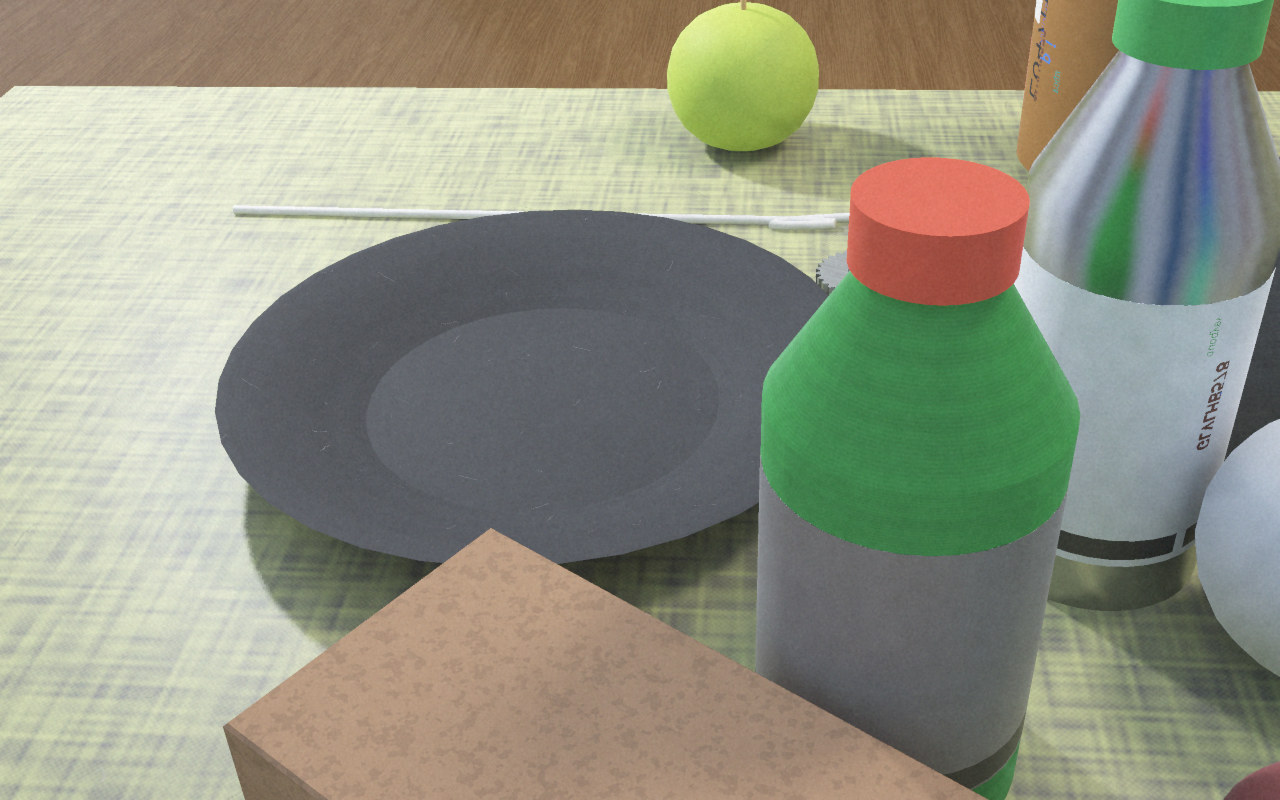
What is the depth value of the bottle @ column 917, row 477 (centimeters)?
about 23.2 centimeters

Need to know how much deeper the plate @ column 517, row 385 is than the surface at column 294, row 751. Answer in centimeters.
about 17.4 centimeters

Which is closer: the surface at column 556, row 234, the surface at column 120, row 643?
the surface at column 120, row 643

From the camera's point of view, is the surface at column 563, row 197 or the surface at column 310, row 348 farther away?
the surface at column 563, row 197

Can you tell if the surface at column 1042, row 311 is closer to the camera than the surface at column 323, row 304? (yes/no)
yes

